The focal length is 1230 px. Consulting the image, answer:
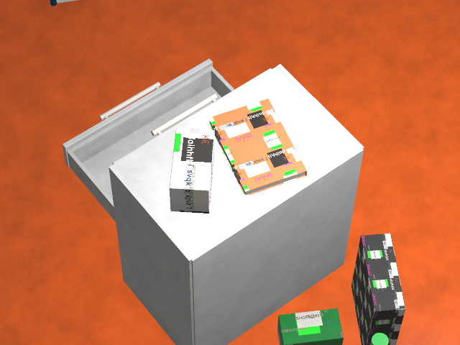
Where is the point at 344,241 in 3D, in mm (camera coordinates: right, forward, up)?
(234, 2515, -142)

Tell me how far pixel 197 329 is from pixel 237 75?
0.760 m

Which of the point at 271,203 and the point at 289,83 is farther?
the point at 289,83

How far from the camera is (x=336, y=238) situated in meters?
2.473

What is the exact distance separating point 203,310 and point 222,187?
0.824 feet

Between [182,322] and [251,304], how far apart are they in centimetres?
15.3

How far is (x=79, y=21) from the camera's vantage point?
2.973 metres

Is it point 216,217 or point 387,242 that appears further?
point 387,242

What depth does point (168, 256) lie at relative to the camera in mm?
2209

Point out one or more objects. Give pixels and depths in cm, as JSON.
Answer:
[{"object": "book", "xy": [257, 147], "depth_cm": 223.4}]

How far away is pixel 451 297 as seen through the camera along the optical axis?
256.0 centimetres

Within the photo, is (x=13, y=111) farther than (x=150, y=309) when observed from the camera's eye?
Yes

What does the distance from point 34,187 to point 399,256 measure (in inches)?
31.74

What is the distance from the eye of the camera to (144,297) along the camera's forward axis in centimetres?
250.3

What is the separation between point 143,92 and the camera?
258.2cm

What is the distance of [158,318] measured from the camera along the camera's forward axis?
8.188 ft

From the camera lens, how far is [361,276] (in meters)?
2.436

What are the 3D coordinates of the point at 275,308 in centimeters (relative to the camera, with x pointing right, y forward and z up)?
(9.4, 252.8, -28.0)
